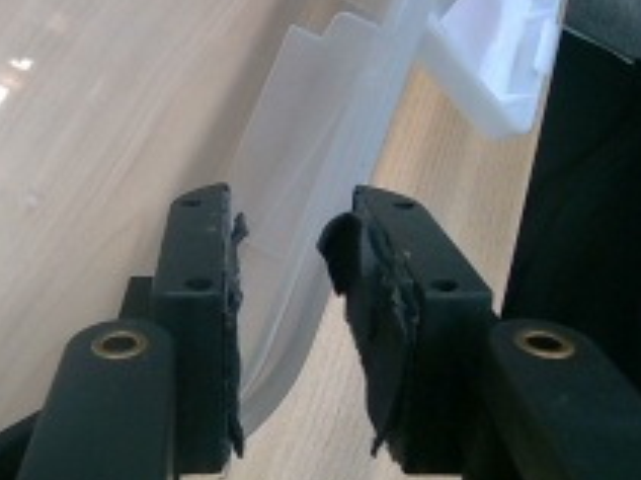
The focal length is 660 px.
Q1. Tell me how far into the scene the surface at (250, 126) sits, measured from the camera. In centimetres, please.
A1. 23.7 cm.

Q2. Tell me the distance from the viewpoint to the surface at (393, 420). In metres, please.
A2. 0.087 m.

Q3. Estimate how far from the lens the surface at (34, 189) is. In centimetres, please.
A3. 19.9 cm.

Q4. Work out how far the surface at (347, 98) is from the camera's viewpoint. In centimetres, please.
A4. 13.7 cm.

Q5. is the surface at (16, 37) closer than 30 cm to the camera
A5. Yes.

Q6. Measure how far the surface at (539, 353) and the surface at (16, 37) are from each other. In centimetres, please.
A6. 21.0 cm.

